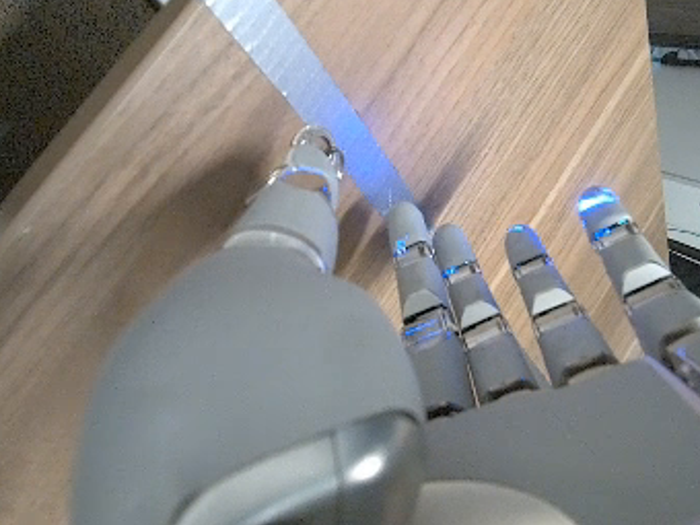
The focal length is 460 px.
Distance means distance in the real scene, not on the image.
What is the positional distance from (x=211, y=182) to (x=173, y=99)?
26 mm

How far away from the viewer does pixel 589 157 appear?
1.014 feet

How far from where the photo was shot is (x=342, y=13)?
0.568ft

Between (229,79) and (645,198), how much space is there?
394 millimetres

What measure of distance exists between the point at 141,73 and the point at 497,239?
0.204 m

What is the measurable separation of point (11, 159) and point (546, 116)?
37.15 inches

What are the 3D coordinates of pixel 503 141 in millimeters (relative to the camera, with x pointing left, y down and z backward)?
(-87, -63, -248)

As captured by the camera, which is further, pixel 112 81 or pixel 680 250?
pixel 680 250

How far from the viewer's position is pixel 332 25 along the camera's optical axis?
17.2cm

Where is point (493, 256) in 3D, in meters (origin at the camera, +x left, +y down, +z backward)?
(-0.092, -0.003, -0.280)

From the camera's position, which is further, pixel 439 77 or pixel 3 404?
pixel 439 77

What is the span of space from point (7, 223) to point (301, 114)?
0.094m

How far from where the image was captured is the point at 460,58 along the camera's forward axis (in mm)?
211

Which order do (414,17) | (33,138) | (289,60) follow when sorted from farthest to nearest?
1. (33,138)
2. (414,17)
3. (289,60)

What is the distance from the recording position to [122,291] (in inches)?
6.42

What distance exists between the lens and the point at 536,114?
257 mm

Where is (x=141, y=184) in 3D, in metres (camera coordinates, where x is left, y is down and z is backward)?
(0.064, -0.022, -0.156)

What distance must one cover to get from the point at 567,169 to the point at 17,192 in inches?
11.34

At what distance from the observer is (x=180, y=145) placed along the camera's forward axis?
0.158 meters

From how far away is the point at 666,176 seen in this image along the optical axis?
1443 millimetres

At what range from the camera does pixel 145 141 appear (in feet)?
0.499

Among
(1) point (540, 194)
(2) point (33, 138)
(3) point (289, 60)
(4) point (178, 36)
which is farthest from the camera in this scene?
(2) point (33, 138)

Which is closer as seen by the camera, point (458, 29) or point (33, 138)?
point (458, 29)
